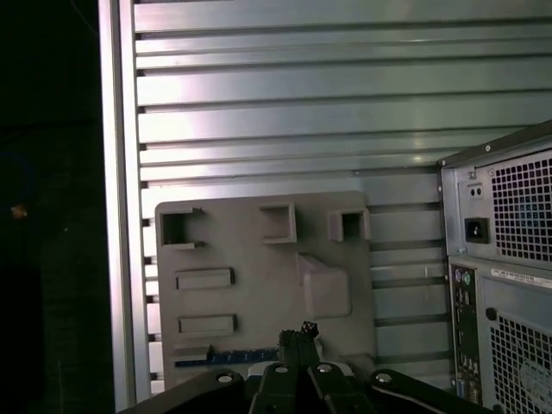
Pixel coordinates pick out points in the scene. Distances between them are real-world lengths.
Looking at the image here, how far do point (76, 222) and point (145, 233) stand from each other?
961 mm

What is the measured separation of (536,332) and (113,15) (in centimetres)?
48.1

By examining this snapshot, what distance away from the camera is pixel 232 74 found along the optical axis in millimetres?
363

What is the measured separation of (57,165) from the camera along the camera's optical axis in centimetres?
115.9

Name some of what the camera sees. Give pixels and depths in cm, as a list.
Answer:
- grey plastic fixture (259, 258): 35.0 cm

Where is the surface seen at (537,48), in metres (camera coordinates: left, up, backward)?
(-0.289, 0.179, -0.372)

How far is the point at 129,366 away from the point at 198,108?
10.99 inches

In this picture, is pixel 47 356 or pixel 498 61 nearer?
pixel 498 61

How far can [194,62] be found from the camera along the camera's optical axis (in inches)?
14.28

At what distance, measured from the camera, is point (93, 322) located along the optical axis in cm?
113.7

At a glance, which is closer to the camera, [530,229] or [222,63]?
[530,229]

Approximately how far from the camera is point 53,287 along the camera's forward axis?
3.752ft

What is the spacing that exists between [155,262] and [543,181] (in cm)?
34.6

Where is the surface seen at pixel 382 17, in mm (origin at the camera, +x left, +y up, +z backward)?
(-117, 211, -367)

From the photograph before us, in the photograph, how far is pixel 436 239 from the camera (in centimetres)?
36.2

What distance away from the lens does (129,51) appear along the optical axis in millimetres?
361

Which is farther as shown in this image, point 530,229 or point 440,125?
point 440,125

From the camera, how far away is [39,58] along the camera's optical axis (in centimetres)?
117.4
